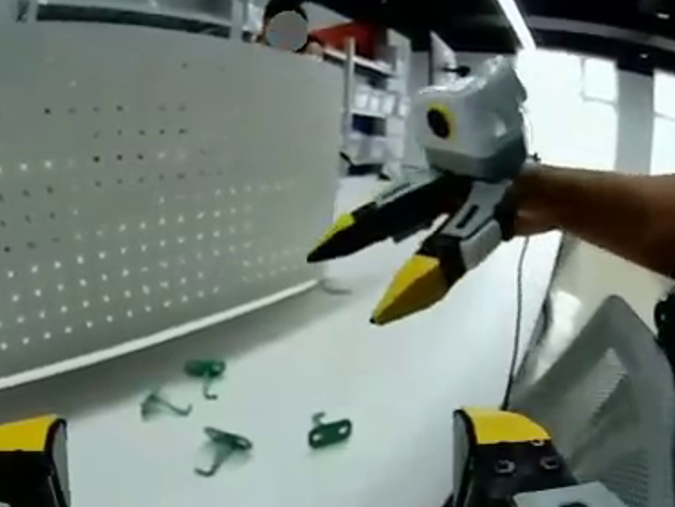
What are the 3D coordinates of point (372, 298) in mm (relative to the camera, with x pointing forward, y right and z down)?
(638, 60, 75)

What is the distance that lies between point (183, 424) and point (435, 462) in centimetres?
23.6

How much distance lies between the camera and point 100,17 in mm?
1756

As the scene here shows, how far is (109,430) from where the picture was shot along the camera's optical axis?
0.909 feet

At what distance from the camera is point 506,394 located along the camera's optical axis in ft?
1.325

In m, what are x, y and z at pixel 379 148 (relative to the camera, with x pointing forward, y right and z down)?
(4.480, 0.538, -1.238)

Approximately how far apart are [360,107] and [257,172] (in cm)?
385.2

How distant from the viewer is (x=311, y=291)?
63.8 cm

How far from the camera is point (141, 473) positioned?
24.4 cm

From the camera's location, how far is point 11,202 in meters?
0.253

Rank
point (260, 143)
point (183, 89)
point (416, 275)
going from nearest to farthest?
point (416, 275)
point (183, 89)
point (260, 143)

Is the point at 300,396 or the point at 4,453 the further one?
the point at 300,396

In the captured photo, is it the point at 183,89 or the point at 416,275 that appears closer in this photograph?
the point at 416,275

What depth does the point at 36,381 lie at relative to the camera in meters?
0.301

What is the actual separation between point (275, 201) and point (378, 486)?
0.392m

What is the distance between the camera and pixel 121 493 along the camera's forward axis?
8.61 inches

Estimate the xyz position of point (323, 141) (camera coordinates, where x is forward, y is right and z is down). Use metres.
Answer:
(0.585, -0.018, -0.175)

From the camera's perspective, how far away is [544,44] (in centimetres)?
432.9

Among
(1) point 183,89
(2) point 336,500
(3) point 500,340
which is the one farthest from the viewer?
(3) point 500,340

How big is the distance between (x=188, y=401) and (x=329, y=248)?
0.696 ft

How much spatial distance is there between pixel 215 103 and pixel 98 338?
30.9cm

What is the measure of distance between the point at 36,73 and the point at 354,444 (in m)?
0.453

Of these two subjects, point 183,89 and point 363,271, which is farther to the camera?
point 363,271
